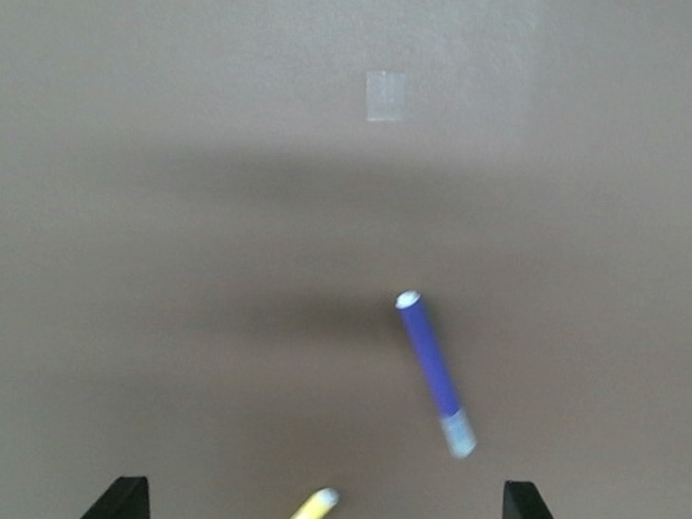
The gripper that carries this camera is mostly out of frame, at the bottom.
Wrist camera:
(1) Gripper-to-yellow pen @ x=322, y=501 alignment offset, please. A rough figure will do.
Solution: left 2cm / down 14cm
